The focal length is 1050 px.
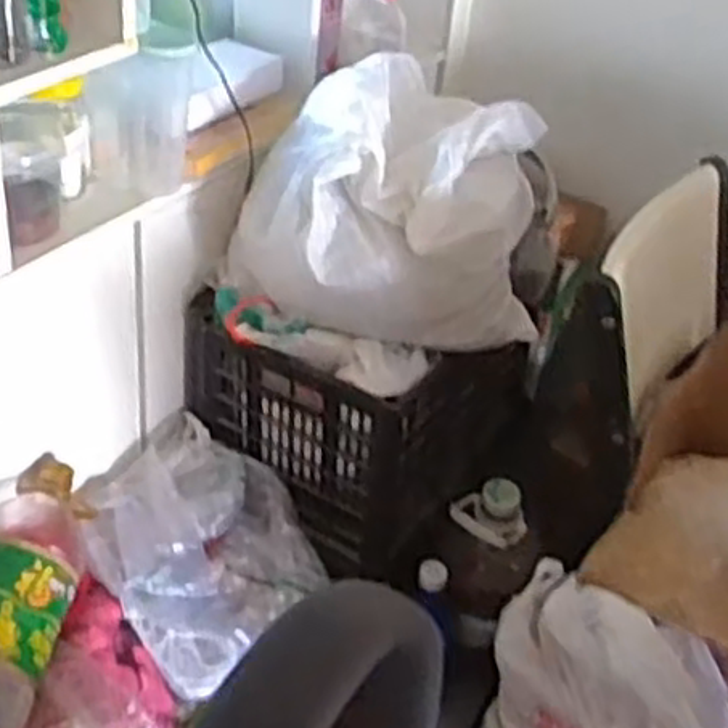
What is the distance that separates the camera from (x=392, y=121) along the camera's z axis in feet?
4.527

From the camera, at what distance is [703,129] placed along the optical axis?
1.748 metres

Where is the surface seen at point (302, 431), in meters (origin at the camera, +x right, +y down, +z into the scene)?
(-0.084, 0.086, 1.460)

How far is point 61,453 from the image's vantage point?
1398 millimetres

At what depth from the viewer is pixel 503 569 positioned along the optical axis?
1540 millimetres

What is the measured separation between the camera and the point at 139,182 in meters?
1.316

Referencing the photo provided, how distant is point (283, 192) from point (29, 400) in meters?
0.403

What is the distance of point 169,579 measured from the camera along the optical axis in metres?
1.406

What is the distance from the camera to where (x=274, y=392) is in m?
1.458

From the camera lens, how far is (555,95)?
2.042 meters

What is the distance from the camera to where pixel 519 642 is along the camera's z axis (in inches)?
50.12

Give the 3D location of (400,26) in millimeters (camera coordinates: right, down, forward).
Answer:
(59, -541, 1613)

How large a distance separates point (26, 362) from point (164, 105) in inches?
13.94

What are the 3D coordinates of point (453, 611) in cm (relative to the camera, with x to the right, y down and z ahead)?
(12.8, 34.4, 156.3)

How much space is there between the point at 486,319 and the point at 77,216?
1.826 feet

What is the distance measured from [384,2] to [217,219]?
0.470 meters

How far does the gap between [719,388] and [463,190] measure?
0.396 m

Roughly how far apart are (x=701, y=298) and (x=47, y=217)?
32.78 inches
